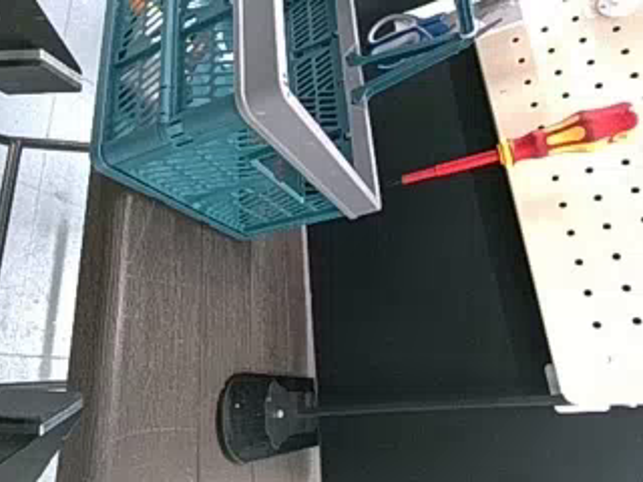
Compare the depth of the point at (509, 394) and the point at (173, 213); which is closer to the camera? The point at (173, 213)
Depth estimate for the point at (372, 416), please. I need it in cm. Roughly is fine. Roughly 49 centimeters
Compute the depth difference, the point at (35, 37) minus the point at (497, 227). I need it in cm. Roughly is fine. Roughly -37 centimeters
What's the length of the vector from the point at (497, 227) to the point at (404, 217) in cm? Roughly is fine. Roughly 10 centimeters
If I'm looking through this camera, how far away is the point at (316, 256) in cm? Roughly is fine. Roughly 58 centimeters
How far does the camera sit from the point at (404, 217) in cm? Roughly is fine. Roughly 53 centimeters
